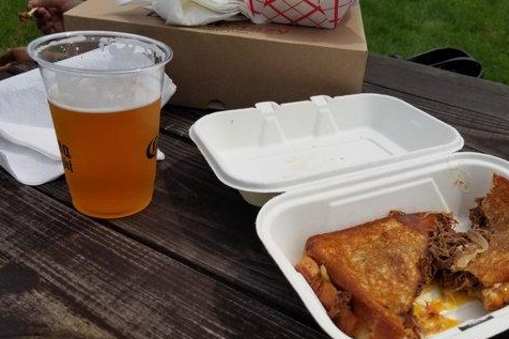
i need the depth for pixel (x=383, y=212)
1. 119.4 centimetres 2. 61.8 centimetres
2

Tell me if the open container lid is farther away than the clear plastic cup.
1. Yes 2. No
1

Could you estimate how far the toasted bread slice at (x=502, y=244) is from the camera?
1. 58.5 centimetres 2. 40.2 centimetres 3. 27.7 centimetres 4. 19.0 centimetres
1

Guess how far pixel (x=203, y=241) is from the lens.
1. 9.6 centimetres 2. 17.5 centimetres 3. 32.2 centimetres 4. 59.1 centimetres
4

camera to pixel (x=312, y=217) distance pls
1. 18.0 centimetres 2. 32.5 centimetres 3. 59.0 centimetres
3

